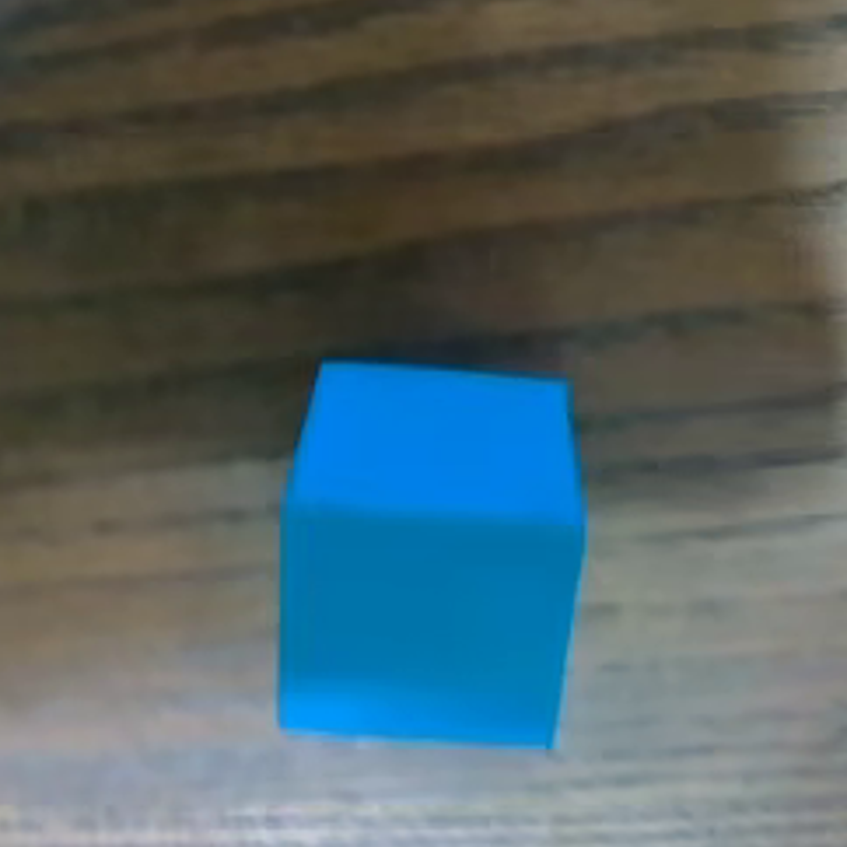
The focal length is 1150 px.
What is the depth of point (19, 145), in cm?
10.8
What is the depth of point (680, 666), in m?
0.13
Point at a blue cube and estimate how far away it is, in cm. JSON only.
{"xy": [432, 558], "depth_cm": 9.6}
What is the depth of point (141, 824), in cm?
14.3
